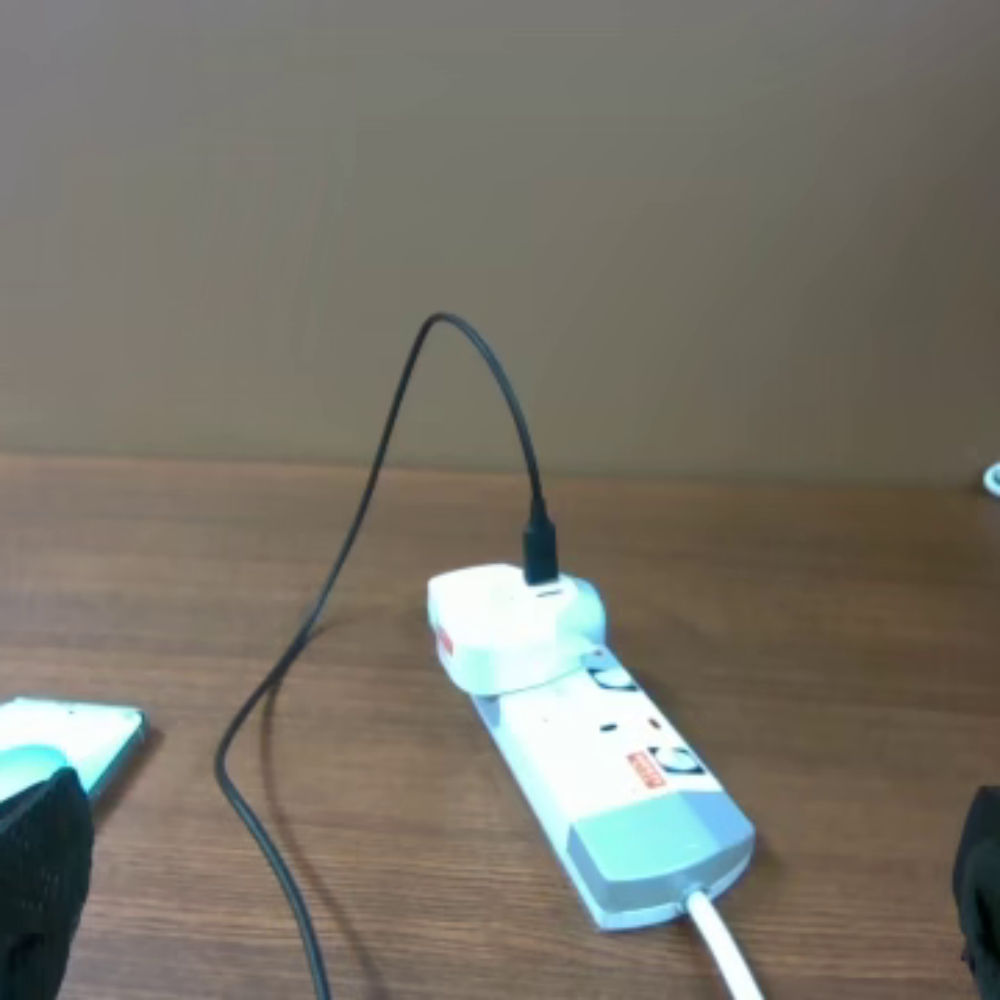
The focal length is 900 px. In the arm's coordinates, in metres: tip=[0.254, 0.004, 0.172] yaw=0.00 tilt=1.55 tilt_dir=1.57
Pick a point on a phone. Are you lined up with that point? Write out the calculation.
Phone: pixel (37, 737)
Where the gripper would land if it went straight down: below the picture
Error right in the picture ≈ -0.194 m
Error up in the picture ≈ 0.217 m
Picture right, in the arm's axes = (cos(yaw), sin(yaw)) = (cos(0.00), sin(0.00)) = (1.000, 0.000)
Picture up, in the arm's axes = (-sin(yaw), cos(yaw)) = (0.000, 1.000)
Move = error right × picture right + error up × picture up = -0.194 × (1.000, 0.000) + 0.217 × (0.000, 1.000) = (-0.194, 0.217) m
New position = tip + move = (0.254, 0.004) + (-0.194, 0.217) = (0.060, 0.221) m
Length of the move = √((-0.194)² + 0.217²) = 0.291 m
Lined up (within 0.02 m)? 0.291 ≥ 0.02, so no
